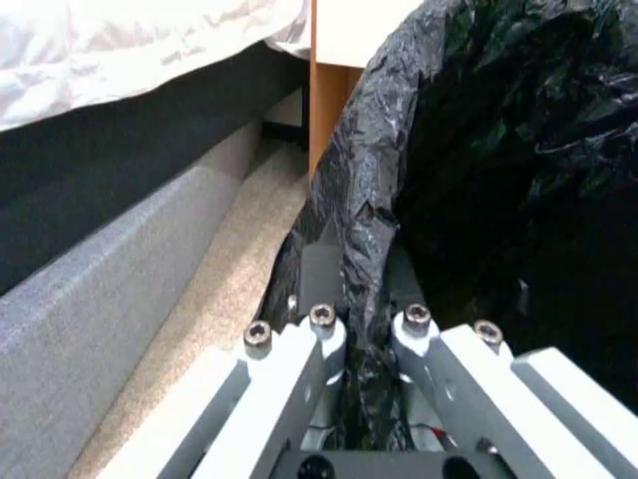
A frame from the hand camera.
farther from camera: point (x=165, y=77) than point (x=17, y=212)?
yes
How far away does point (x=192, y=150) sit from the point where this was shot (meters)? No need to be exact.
0.57 meters
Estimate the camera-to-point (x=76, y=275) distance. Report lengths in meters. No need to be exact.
0.38 meters
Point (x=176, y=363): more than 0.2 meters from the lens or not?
yes
